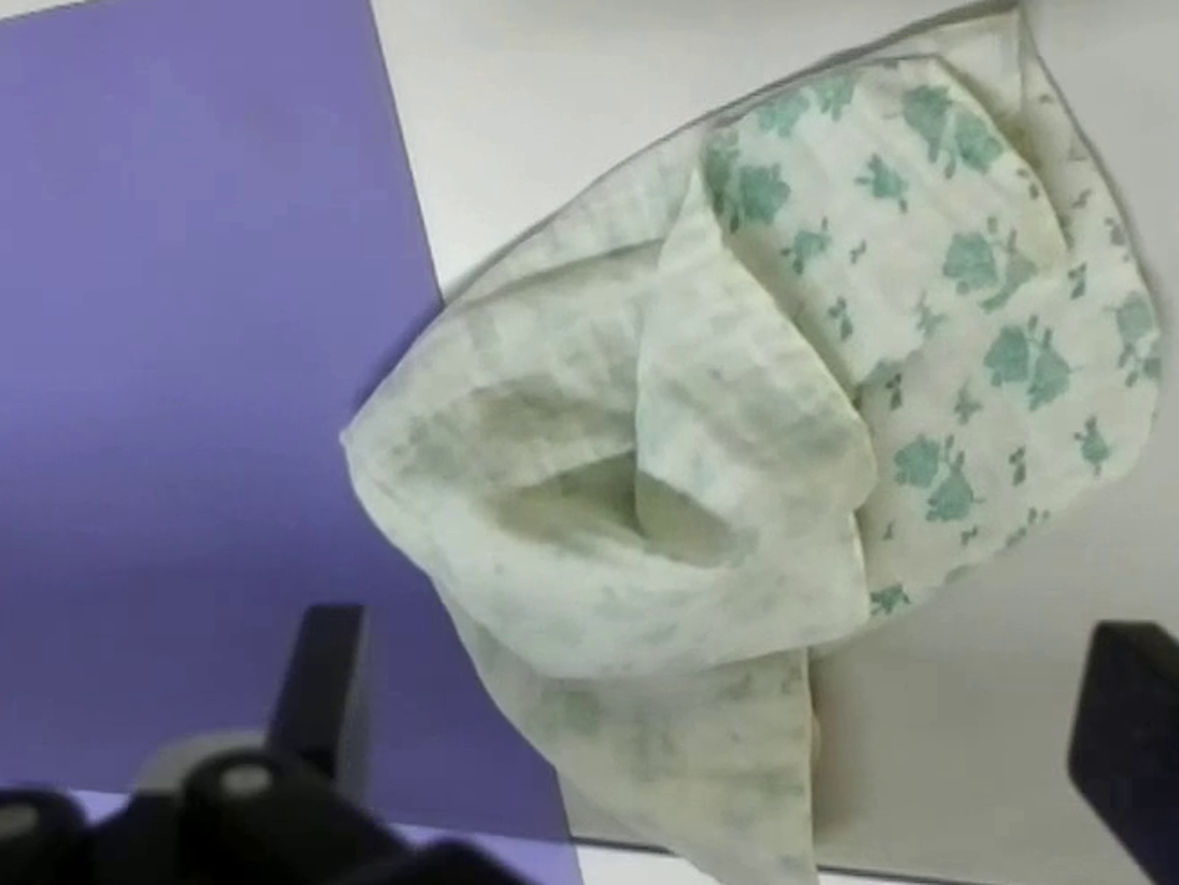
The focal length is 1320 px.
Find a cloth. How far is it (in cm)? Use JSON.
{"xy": [784, 380], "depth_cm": 31.3}
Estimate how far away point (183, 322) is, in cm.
35.7
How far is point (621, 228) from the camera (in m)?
0.337
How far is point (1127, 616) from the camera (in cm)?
38.7
